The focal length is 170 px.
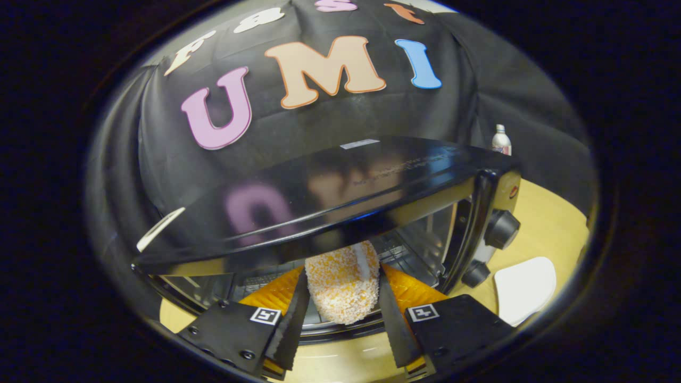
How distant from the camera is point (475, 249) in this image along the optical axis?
0.098 meters

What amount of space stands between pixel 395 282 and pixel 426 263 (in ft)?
0.240

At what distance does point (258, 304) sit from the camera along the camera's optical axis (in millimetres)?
74

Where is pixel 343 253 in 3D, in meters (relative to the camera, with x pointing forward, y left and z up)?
(0.117, 0.000, -0.044)

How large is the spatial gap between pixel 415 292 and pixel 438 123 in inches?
28.93

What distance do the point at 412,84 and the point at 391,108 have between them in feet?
0.544

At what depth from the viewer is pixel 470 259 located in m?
0.104

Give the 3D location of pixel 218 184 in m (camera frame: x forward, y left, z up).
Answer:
(0.503, 0.447, 0.059)

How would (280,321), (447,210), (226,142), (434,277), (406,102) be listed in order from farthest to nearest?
1. (406,102)
2. (226,142)
3. (434,277)
4. (447,210)
5. (280,321)

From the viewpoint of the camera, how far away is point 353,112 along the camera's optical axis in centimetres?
50.6

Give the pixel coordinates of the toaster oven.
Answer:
[330,197]

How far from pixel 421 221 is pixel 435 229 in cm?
2.2

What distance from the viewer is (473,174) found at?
0.244 feet

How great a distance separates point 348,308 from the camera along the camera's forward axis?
0.324ft

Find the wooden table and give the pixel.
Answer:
(548, 223)

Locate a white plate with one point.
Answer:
(524, 289)

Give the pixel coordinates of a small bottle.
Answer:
[500,141]

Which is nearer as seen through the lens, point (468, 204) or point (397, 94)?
point (468, 204)

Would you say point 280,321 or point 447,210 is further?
point 447,210

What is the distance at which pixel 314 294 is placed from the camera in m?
0.106

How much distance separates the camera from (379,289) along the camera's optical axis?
11.1 centimetres
